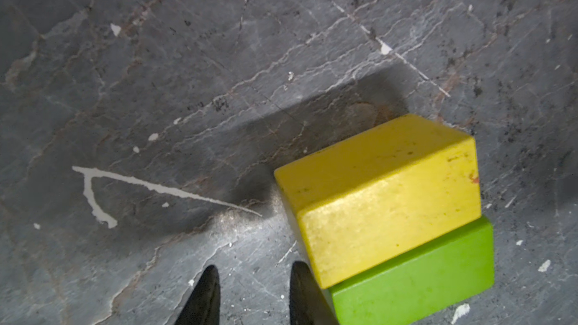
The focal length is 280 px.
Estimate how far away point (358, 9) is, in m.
0.097
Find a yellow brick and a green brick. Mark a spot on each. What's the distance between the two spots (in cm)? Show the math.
Yellow brick: at (386, 190), depth ≈ 8.2 cm
Green brick: at (427, 279), depth ≈ 9.4 cm
Gap in the image plane ≈ 3.6 cm
Depth gap = 9.4 − 8.2 = 1.2 cm
Total distance = √(gap in the image plane² + depth gap²) = √(3.6² + 1.2²) = 3.8 cm
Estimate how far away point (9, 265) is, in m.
0.099
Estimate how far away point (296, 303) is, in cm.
9.3
